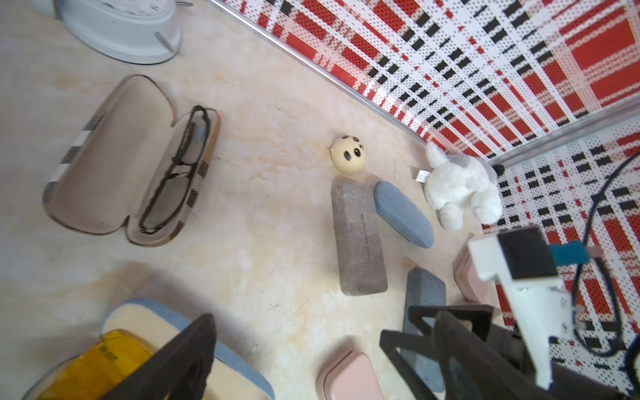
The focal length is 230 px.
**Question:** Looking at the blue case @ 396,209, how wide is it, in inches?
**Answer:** 2.4 in.

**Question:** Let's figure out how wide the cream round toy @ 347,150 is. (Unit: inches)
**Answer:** 2.3 in.

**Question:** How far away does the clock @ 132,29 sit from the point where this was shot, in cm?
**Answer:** 24.8 cm.

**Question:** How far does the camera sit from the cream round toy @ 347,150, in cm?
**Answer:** 38.4 cm.

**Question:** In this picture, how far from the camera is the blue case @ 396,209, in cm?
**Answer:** 40.9 cm.

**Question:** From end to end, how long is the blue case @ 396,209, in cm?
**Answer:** 15.8 cm.

